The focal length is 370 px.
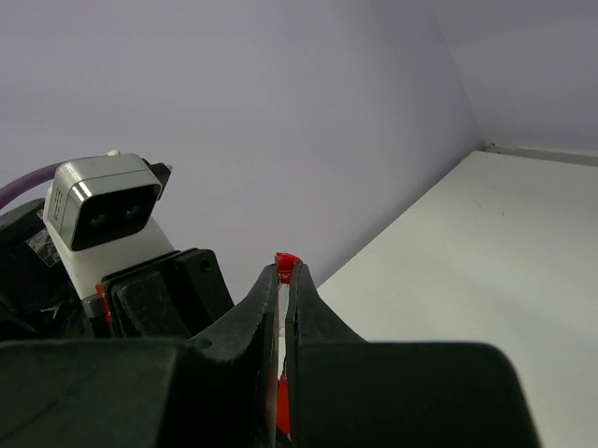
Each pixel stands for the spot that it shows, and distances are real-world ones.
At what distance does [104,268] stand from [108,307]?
0.070ft

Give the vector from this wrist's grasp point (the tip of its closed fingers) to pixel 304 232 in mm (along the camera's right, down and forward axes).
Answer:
(11, -8, 553)

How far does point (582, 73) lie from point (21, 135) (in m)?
0.772

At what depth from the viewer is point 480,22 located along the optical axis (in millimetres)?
580

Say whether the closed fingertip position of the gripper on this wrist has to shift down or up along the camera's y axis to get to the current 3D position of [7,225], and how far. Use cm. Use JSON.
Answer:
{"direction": "up", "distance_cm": 2.0}

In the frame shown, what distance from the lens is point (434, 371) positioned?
0.032 meters

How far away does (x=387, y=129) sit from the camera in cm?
70.2

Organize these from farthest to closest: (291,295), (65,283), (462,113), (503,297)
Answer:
1. (462,113)
2. (503,297)
3. (65,283)
4. (291,295)

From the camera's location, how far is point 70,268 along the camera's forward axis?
0.596ft

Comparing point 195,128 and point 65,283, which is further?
point 195,128

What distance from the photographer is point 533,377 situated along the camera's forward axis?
38.8cm

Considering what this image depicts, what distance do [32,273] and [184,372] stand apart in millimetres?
232

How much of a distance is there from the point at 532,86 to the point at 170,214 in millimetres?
616

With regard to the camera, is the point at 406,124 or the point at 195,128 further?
the point at 406,124

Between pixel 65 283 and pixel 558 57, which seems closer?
pixel 65 283

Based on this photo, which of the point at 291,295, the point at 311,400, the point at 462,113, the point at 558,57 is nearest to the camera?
the point at 311,400

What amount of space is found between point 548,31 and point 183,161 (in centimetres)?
55.9

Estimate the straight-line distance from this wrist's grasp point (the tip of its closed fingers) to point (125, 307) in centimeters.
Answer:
8.3

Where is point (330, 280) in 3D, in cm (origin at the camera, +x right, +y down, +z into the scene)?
(5.7, 10.4, 71.6)

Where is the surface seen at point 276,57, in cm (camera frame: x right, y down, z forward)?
(-4.0, -27.4, 59.4)

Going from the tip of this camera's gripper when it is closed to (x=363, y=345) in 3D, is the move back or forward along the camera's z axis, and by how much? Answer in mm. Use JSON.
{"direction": "back", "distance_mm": 115}

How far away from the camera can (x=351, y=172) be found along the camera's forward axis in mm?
701

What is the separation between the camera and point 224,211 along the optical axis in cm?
63.5

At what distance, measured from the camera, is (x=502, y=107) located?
2.164 feet

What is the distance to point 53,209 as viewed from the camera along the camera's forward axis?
0.178m

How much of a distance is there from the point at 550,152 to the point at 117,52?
71.6 centimetres

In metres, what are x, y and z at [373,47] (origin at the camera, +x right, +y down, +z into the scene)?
(0.128, -0.317, 0.647)
